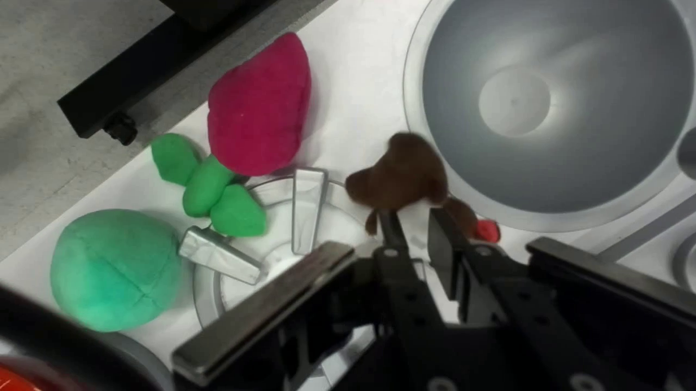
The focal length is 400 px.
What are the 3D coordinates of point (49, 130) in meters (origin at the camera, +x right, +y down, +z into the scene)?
(-0.570, -0.126, 0.763)

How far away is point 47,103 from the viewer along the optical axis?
762 millimetres

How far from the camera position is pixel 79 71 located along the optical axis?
754mm

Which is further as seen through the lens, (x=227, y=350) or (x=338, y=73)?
(x=338, y=73)

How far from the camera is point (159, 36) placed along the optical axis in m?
0.686

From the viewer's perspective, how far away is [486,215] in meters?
0.227

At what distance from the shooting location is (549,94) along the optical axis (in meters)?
0.238

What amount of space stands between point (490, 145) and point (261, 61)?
138 mm

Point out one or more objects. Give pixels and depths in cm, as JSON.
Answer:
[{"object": "green three-lobed toy", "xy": [207, 187], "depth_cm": 23.2}, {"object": "green round plush", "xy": [118, 269], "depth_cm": 19.7}, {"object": "grey sink bowl", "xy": [544, 178], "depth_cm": 22.9}, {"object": "magenta plush", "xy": [259, 105], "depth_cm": 19.8}]

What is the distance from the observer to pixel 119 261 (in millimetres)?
198

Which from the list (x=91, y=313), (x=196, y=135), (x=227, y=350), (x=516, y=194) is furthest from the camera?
(x=196, y=135)

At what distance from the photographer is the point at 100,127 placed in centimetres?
67.7

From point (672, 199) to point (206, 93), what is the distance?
0.700 meters

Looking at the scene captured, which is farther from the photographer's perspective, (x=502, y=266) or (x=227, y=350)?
(x=502, y=266)

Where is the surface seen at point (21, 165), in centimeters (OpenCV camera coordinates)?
(-63.0, -5.9, 77.0)

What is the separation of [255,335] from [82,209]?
23.1 centimetres

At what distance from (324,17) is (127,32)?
674mm

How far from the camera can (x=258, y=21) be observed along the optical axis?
2.361 feet
